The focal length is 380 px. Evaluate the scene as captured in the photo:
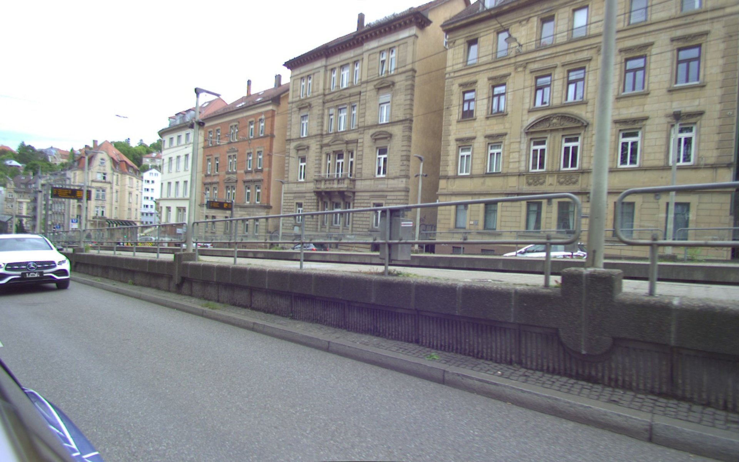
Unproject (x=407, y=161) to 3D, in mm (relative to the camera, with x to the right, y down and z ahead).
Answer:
(3125, -4768, 27618)

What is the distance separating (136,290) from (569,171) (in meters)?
20.3

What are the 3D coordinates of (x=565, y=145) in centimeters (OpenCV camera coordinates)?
(1098, -443, 2084)

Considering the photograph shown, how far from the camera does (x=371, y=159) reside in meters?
29.9

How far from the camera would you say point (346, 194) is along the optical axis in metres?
30.6

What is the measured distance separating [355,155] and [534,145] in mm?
13939

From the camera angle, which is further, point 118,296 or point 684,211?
point 684,211

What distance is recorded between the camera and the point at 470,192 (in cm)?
2418

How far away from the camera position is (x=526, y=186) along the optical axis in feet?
72.0

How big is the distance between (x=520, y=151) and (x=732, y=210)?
9545 millimetres

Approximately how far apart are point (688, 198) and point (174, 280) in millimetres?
20904

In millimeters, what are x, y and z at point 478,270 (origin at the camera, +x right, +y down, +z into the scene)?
(1817, 634, 6066)

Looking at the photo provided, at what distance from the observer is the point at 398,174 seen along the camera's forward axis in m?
28.1

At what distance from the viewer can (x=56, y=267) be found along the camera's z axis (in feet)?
39.1

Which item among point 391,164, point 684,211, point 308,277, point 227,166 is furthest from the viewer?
point 227,166

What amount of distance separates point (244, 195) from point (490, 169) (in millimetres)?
27429

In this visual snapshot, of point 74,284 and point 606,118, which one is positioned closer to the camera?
point 606,118

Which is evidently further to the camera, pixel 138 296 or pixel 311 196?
pixel 311 196

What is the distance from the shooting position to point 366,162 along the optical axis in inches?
1186

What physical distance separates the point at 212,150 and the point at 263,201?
12.9 m

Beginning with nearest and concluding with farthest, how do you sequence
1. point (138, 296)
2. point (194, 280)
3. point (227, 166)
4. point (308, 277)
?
point (308, 277)
point (194, 280)
point (138, 296)
point (227, 166)

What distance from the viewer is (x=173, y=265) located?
29.3 feet

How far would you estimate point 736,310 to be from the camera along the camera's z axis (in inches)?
107
